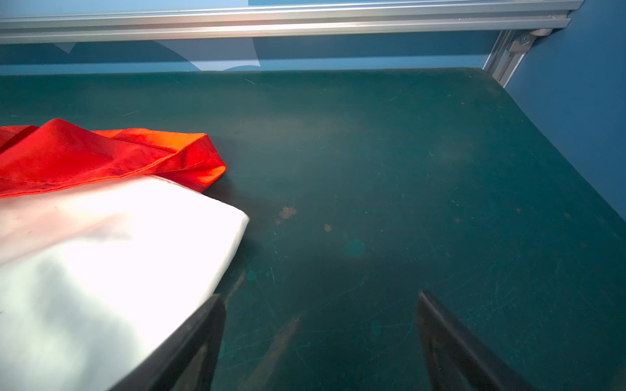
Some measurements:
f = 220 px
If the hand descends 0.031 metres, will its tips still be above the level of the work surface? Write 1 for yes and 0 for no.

1

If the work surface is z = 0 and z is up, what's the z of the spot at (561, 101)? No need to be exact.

Approximately 0.02 metres

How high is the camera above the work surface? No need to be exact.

Approximately 0.18 metres

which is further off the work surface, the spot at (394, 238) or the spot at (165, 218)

The spot at (165, 218)

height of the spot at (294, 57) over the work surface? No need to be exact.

Approximately 0.03 metres

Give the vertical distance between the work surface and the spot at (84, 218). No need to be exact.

Approximately 0.04 metres

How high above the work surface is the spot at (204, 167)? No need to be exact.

Approximately 0.03 metres

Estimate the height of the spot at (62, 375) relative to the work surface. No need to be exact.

Approximately 0.03 metres

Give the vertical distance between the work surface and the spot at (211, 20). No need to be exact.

Approximately 0.09 metres

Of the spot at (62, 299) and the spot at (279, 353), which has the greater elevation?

The spot at (62, 299)

